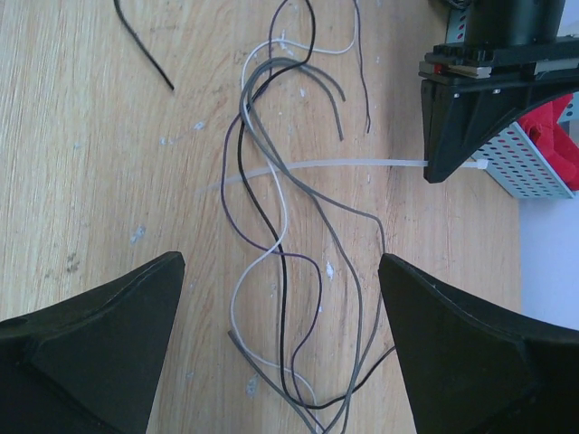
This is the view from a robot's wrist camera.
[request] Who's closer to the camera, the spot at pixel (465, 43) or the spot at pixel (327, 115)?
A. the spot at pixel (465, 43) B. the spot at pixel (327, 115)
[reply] A. the spot at pixel (465, 43)
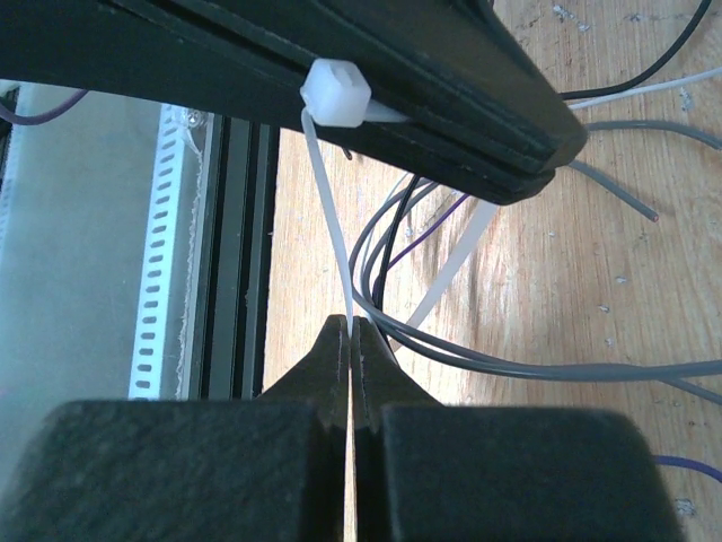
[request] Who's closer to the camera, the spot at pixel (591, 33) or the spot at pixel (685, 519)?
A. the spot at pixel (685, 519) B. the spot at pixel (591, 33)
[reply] A. the spot at pixel (685, 519)
